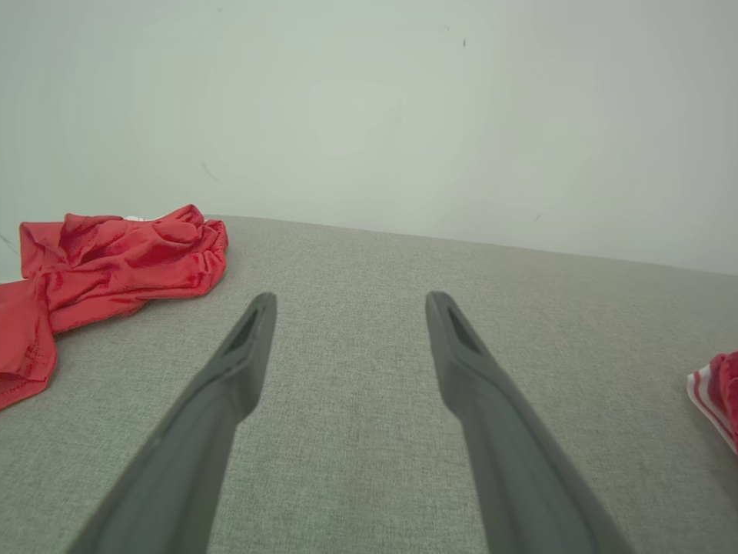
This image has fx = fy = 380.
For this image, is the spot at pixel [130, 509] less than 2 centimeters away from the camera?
No.
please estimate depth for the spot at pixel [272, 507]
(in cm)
18.9 centimeters.
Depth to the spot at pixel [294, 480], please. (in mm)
201 millimeters.
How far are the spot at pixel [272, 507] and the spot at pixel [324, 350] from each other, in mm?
117 millimeters.
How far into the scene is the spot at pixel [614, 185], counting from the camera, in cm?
64.6 centimeters.
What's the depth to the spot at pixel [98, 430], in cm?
21.2 centimeters.
